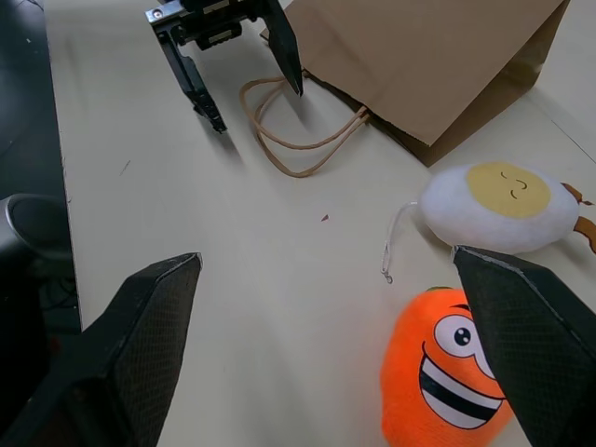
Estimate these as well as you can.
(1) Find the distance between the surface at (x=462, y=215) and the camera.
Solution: About 8.4 in from the camera.
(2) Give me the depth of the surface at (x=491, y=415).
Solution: It's roughly 5.7 in from the lens.
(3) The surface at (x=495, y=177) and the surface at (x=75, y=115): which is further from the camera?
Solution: The more distant is the surface at (x=75, y=115).
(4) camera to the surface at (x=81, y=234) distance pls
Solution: I'd say 10.3 in.
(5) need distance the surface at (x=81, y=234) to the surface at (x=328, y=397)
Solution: Roughly 7.9 in in a straight line.
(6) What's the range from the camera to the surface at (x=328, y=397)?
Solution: The surface at (x=328, y=397) sits about 8.2 in away.
